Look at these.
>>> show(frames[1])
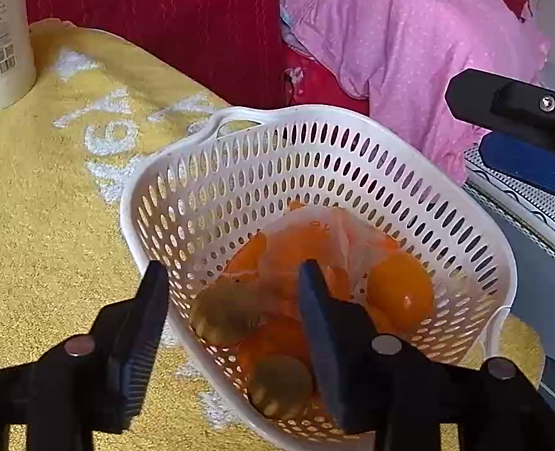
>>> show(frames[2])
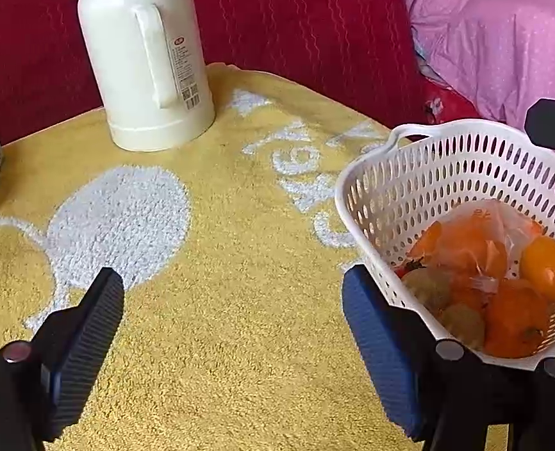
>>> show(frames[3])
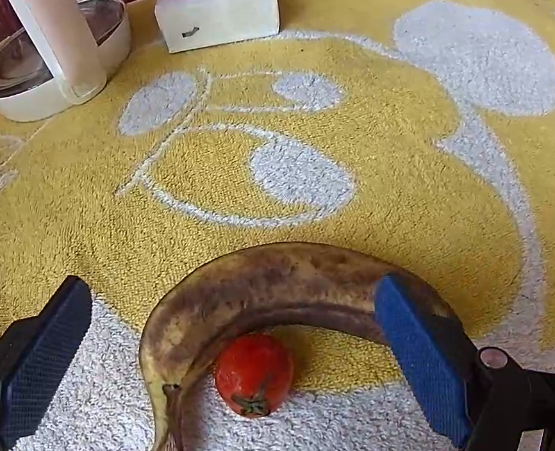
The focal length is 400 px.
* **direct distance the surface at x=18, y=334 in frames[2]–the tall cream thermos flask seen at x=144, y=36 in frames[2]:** 0.260m
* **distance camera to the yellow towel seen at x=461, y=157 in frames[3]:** 0.191m
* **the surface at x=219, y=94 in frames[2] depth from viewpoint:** 0.472m
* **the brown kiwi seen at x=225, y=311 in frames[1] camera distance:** 0.163m
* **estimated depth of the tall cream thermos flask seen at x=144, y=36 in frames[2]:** 0.290m
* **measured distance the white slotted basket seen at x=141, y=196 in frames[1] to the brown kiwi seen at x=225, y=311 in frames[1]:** 0.063m
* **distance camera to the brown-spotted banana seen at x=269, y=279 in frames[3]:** 0.139m
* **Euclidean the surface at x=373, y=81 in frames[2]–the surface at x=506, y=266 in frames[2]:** 1.001m
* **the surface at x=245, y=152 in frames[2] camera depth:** 0.378m
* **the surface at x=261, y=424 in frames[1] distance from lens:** 0.112m
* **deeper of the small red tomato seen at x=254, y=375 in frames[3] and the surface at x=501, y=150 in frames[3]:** the surface at x=501, y=150 in frames[3]
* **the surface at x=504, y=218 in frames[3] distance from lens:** 0.167m
